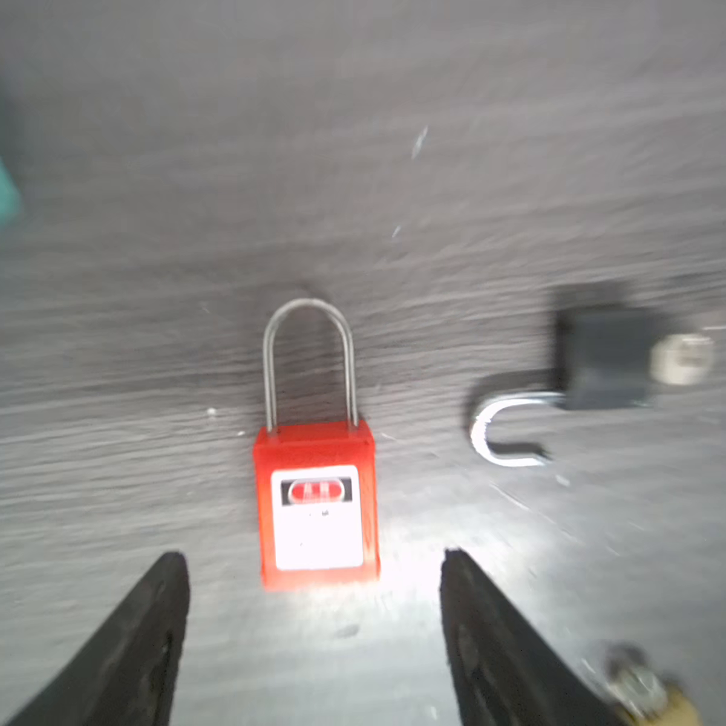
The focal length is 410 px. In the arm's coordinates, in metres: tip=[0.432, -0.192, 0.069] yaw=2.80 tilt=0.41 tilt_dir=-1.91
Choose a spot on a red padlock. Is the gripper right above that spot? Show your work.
Red padlock: at (313, 460)
Going straight down, the gripper lands at: (306, 511)
Error right in the picture ≈ 0.002 m
Error up in the picture ≈ 0.016 m
Picture right, in the arm's axes = (cos(yaw), sin(yaw)) = (cos(2.80), sin(2.80)) = (-0.942, 0.335)
Picture up, in the arm's axes = (-sin(yaw), cos(yaw)) = (-0.335, -0.942)
Move = error right * picture right + error up * picture up = 0.002 * (-0.942, 0.335) + 0.016 * (-0.335, -0.942) = (-0.007, -0.014) m
New position = tip + move = (0.432, -0.192) + (-0.007, -0.014) = (0.425, -0.206) m
Length of the move = sqrt((-0.007)^2 + (-0.014)^2) = 0.016 m
Lined up (within 0.02 m)? 0.016 < 0.02, so yes
